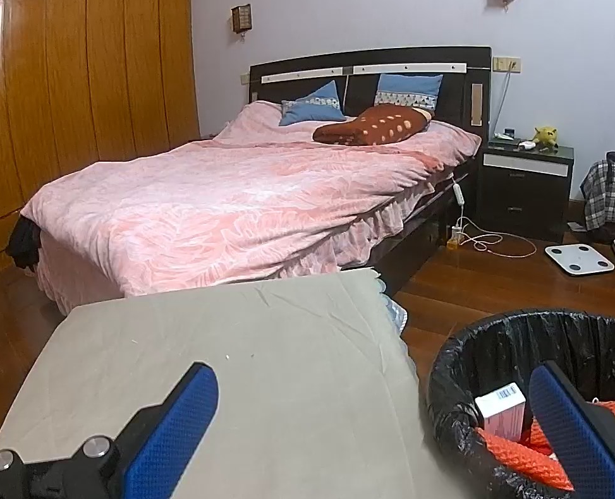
<question>What's the distance from my viewpoint to the spot at 406,20? Tell me briefly.</question>
<answer>2.16 m or so.</answer>
<question>Measure how far the spot at 251,287 and the spot at 93,67 are from each other. Tell me briefly.</question>
<answer>Around 3.18 m.</answer>
<question>Which of the spot at 606,165 and the spot at 134,199 is at the front, depth-wise? Tell me briefly.</question>
<answer>The spot at 134,199 is closer.</answer>
<question>is the camera less than 2 m away from the spot at 318,24
Reply YES or NO.</question>
<answer>NO</answer>
<question>I need to know if the spot at 201,5 is closer than 6 m to the camera. Reply YES or NO.</question>
<answer>YES</answer>
<question>Give me the range from the camera to the spot at 251,287. Tell me briefly.</question>
<answer>Roughly 0.66 m.</answer>
<question>Give the depth of the spot at 93,67 relative to the camera. Tell me briefly.</question>
<answer>The spot at 93,67 sits about 2.72 m away.</answer>
<question>How far are the spot at 134,199 and the spot at 406,20 from each other? Tell me briefly.</question>
<answer>Estimated: 2.04 m.</answer>
